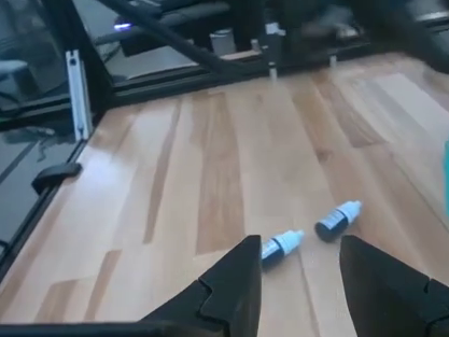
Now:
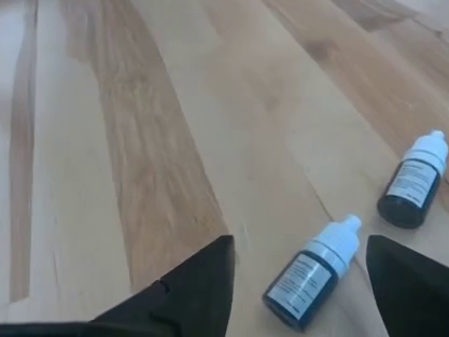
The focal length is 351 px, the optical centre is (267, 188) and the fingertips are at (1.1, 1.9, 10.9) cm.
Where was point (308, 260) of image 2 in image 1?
[272, 241]
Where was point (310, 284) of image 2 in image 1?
[269, 250]
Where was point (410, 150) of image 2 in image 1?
[339, 206]
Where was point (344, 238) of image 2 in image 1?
[292, 237]
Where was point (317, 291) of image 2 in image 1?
[270, 253]
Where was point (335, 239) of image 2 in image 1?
[288, 237]
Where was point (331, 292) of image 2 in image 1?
[279, 257]
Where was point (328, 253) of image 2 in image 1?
[282, 241]
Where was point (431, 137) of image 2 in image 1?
[352, 203]
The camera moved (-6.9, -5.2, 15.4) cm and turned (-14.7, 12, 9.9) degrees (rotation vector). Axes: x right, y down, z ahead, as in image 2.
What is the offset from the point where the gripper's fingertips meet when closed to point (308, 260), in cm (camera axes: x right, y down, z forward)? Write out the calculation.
Same point in image 1: (272, 241)
Lens distortion: small
Corrected for the turn = (272, 241) rotated by (14.7, -12, -9.9) degrees = (199, 155)
Disparity in x = 199 − 308 = -109 px
Pixels from centre = 199 − 267 = -68 px
Depth = (focal length × move right − pixels from centre × move ahead) / disparity = (351 × (-6.9) − (-68) × 15.4) / (-109) = (-2421.9 − (-1047.2)) / (-109) = -1374.7 / (-109) = 12.6 cm
Right of the camera = (x − centre x) × depth / focal length = (308 − 267) × 12.6 / 351 = 1.5 cm
Down from the camera = (y − centre y) × depth / focal length = (260 − 188) × 12.6 / 351 = 2.6 cm
Offset = (right, down, depth) − fingertips = (1.5, 2.6, 12.6) − (1.1, 1.9, 10.9) = (0.4, 0.7, 1.7) cm
Between the fingers? maybe
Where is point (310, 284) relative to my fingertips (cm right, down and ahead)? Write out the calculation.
Same point in image 1: (269, 250)
Lens distortion: small
Corrected for the turn = (269, 250) rotated by (14.7, -12, -9.9) degrees = (198, 165)
Disparity in y = 165 − 284 = -119 px
Pixels from centre = 165 − 188 = -23 px
Depth = (focal length × move down − pixels from centre × move ahead) / disparity = (351 × (-5.2) − (-23) × 15.4) / (-119) = (-1825.2 − (-354.2)) / (-119) = -1471 / (-119) = 12.4 cm
Right of the camera = (x − centre x) × depth / focal length = (310 − 267) × 12.4 / 351 = 1.5 cm
Down from the camera = (y − centre y) × depth / focal length = (284 − 188) × 12.4 / 351 = 3.4 cm
Offset = (right, down, depth) − fingertips = (1.5, 3.4, 12.4) − (1.1, 1.9, 10.9) = (0.4, 1.5, 1.5) cm
Between the fingers? no
